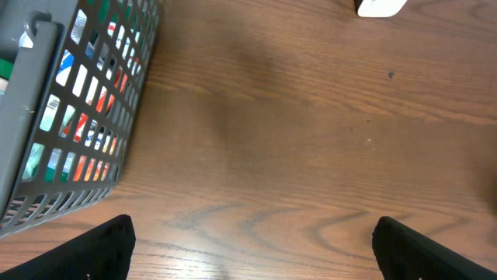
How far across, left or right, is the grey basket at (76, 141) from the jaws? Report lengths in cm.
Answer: 15 centimetres left
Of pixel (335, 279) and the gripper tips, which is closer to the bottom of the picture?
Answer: pixel (335, 279)
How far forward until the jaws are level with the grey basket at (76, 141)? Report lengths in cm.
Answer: 13 centimetres
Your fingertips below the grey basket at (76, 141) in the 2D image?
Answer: yes
